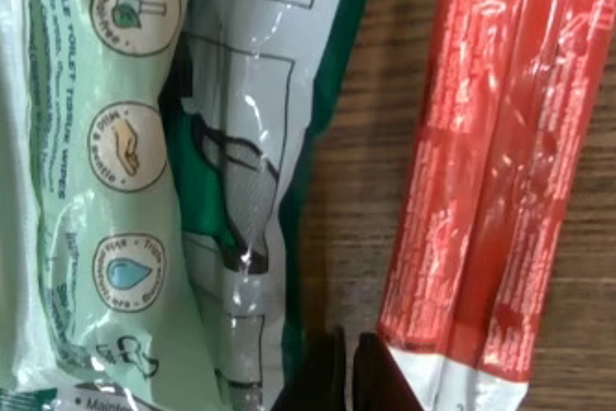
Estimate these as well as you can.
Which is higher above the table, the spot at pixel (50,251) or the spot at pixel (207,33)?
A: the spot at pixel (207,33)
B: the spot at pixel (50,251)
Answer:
B
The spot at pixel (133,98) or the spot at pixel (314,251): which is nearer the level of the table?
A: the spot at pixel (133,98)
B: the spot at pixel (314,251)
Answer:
B
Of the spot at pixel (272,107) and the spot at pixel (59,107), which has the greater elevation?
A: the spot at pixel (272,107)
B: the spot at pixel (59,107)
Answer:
B
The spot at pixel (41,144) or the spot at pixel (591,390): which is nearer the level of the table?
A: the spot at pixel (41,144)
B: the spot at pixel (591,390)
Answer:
B
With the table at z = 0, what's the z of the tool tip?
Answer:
2.8 centimeters
